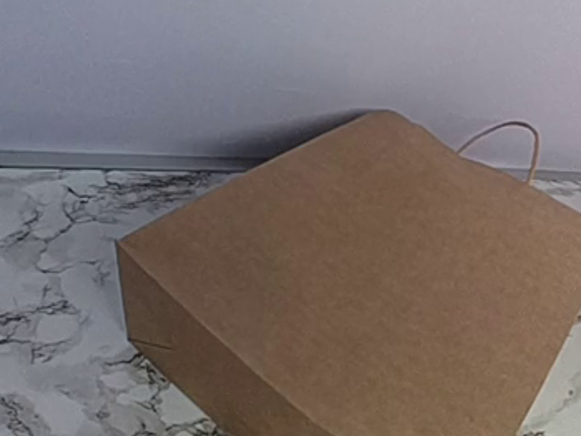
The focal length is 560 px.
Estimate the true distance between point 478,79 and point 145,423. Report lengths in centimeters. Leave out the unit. 46.6
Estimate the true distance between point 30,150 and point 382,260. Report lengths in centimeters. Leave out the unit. 39.5
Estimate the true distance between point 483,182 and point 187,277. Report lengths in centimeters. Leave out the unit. 26.2
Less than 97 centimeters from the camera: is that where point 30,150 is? Yes
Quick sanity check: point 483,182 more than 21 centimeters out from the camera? Yes
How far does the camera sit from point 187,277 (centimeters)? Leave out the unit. 34.0
